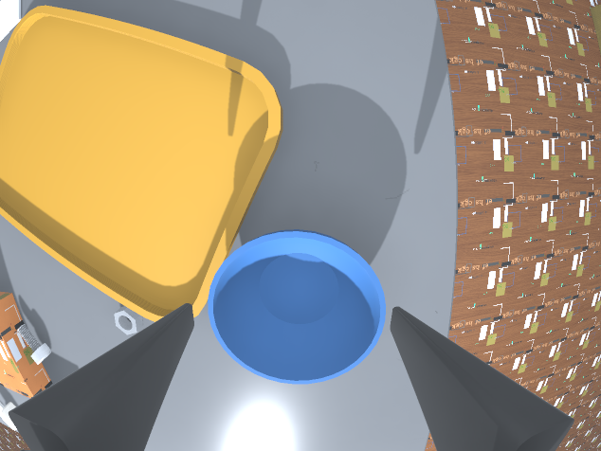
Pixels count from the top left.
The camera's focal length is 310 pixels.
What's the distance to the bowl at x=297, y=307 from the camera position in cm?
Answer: 19.0 centimeters
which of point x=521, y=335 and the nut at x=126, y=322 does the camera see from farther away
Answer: point x=521, y=335
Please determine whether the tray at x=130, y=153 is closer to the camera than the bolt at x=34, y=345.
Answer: yes
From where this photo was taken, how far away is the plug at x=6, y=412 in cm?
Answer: 24.7 centimeters
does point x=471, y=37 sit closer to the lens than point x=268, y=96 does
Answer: no
